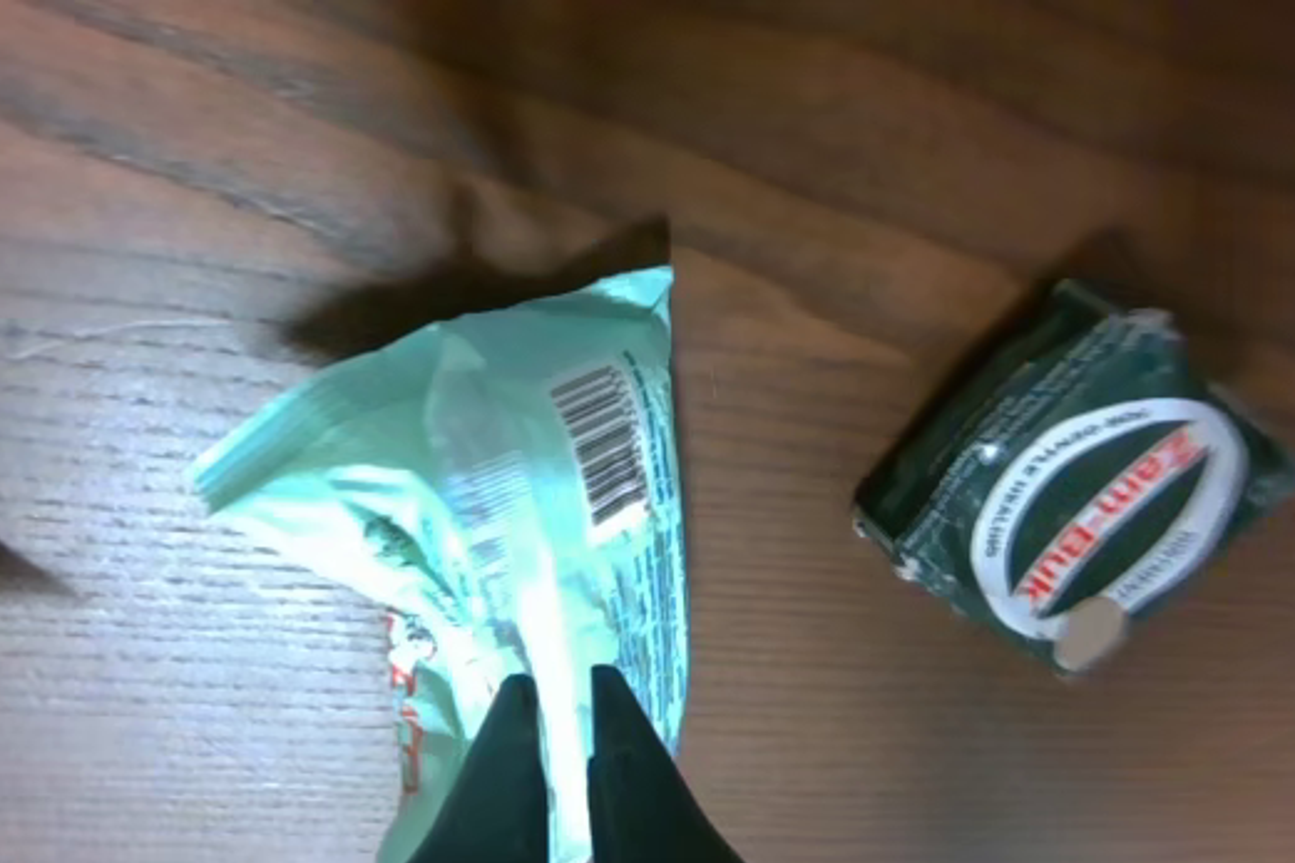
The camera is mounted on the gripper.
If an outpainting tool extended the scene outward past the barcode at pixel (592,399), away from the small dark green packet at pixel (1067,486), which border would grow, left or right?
Left
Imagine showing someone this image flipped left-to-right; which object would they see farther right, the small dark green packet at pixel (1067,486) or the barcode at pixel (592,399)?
The barcode
